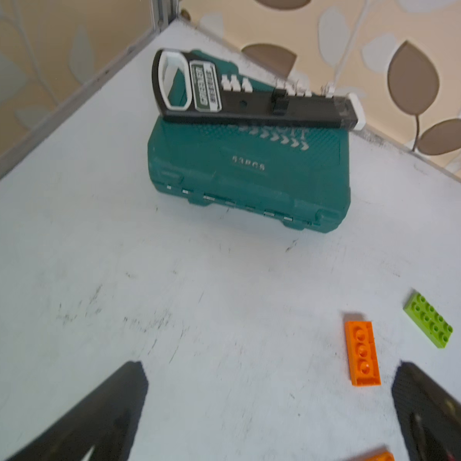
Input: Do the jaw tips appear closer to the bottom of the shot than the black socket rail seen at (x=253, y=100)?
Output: yes
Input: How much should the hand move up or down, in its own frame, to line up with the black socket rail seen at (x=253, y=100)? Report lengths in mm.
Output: up 78 mm
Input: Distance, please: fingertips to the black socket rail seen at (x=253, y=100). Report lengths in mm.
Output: 312 mm
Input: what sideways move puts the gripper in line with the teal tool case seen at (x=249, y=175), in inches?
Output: left 0.9 in
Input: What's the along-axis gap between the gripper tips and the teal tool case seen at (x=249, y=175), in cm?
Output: 23.3 cm
